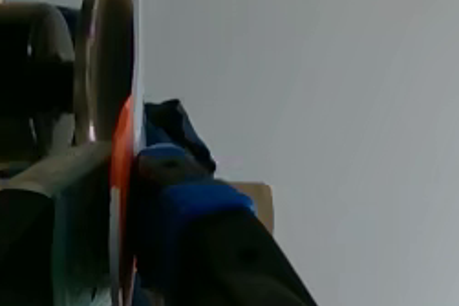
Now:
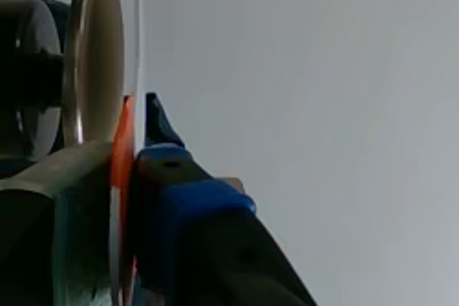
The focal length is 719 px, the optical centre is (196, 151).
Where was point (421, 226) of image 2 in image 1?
[450, 227]
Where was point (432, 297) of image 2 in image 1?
out of view
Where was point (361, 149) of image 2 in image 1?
[387, 150]
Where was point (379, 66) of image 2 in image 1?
[404, 66]
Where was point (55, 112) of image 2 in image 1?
[69, 119]
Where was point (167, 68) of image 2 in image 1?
[189, 73]
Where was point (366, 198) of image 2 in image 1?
[394, 200]
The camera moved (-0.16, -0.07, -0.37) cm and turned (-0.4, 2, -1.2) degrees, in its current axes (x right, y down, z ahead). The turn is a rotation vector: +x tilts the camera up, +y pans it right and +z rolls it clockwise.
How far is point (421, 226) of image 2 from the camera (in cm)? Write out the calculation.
In image 1: (450, 227)
Lens distortion: small
Corrected for the turn = (450, 227) rotated by (0.4, -2, 1.2) degrees = (420, 226)
Parallax in x = 420 - 421 = -1 px, too small to triangulate
Depth by eye ~ 121.3 cm
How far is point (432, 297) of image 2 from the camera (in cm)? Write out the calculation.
In image 1: out of view, so can't triangulate
Depth by eye ~ 132.4 cm
